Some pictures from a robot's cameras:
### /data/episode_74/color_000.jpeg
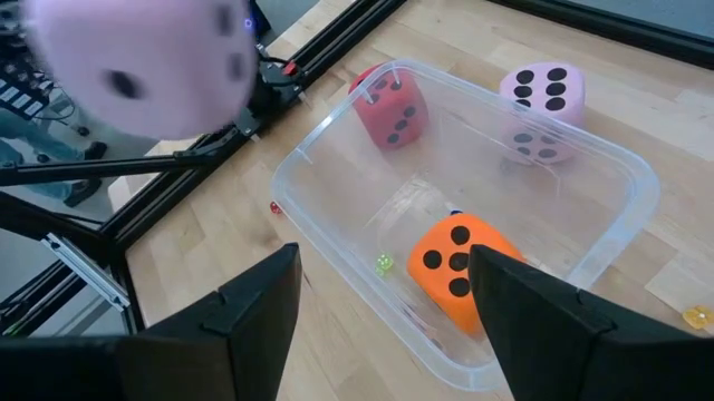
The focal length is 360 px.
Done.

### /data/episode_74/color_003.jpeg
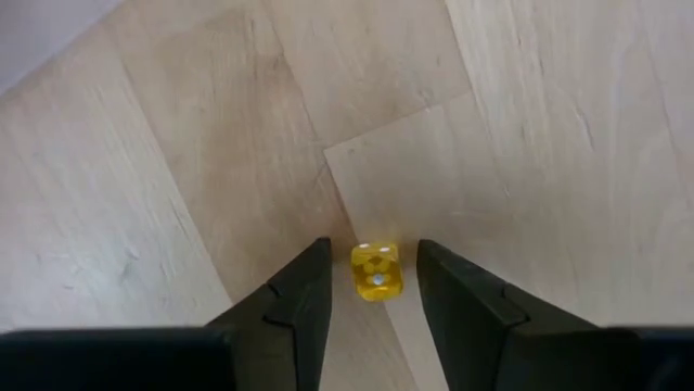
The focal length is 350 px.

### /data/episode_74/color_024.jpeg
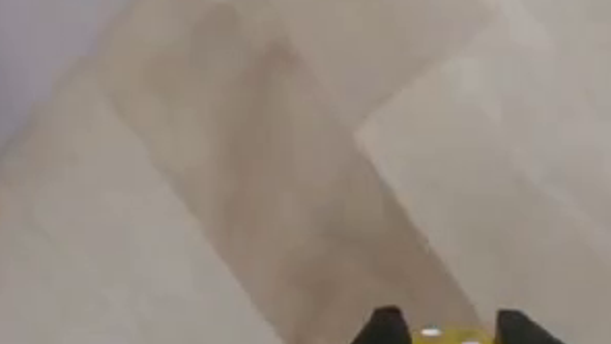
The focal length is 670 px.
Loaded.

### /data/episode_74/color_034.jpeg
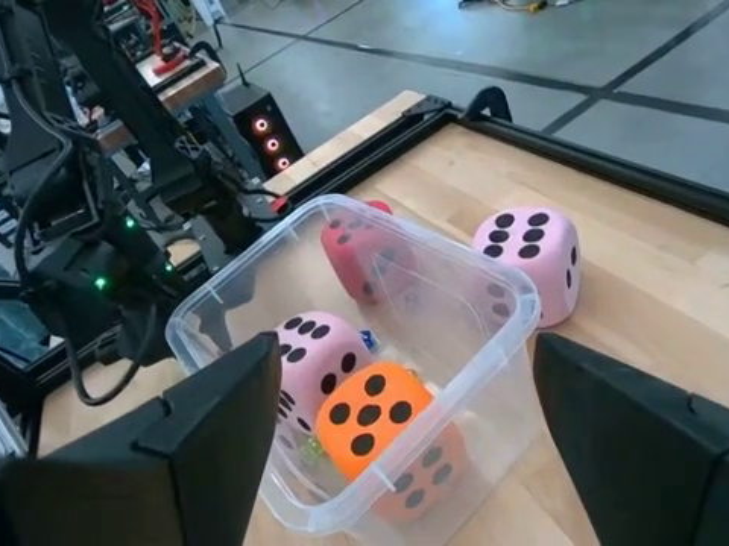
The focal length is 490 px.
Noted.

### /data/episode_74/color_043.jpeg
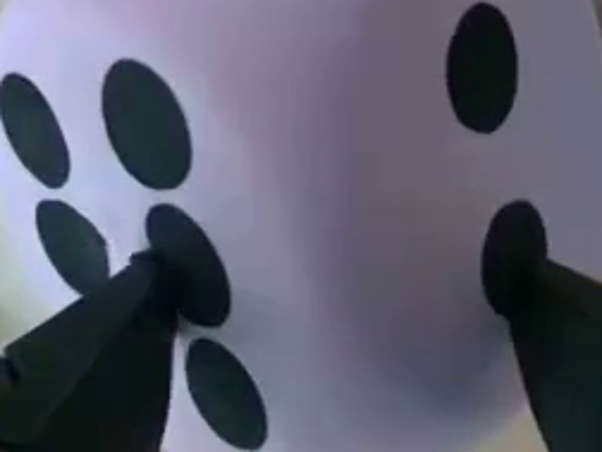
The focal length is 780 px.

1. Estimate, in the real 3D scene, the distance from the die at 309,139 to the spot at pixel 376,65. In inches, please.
~0.5 inches
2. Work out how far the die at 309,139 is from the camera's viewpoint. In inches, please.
~3.3 inches
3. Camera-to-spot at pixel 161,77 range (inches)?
~3.4 inches
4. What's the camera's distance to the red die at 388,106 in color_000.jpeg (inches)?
~16.1 inches
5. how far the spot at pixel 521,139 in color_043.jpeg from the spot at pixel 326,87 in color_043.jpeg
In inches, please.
~1.5 inches
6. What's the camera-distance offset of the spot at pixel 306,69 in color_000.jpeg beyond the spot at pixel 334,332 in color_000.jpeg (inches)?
~9.0 inches
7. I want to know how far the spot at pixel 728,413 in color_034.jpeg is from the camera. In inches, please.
~2.7 inches
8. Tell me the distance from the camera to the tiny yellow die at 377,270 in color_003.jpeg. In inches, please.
~3.9 inches
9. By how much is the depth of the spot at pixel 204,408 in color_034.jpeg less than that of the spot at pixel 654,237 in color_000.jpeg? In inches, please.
10.4 inches
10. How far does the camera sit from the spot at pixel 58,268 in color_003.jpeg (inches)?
~4.6 inches
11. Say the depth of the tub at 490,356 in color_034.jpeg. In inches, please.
~10.3 inches
